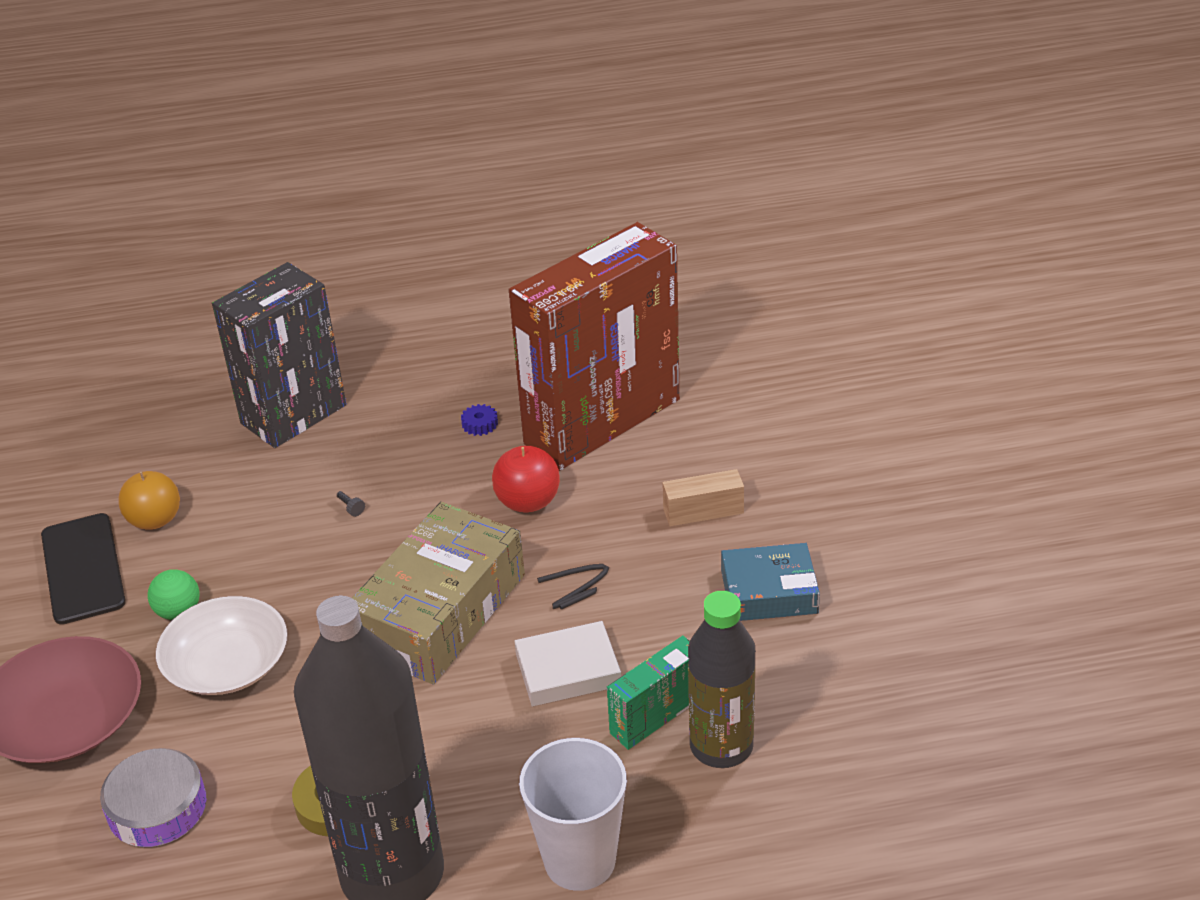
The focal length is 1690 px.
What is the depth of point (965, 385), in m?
1.862
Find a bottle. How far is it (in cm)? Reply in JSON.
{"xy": [368, 760], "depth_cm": 125.4}
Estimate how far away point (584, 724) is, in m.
1.523
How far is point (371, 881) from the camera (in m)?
1.352
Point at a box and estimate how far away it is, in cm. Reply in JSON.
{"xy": [567, 663], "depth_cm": 155.1}
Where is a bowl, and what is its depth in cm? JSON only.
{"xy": [65, 698], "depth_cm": 156.8}
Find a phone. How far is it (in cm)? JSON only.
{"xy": [82, 568], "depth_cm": 169.3}
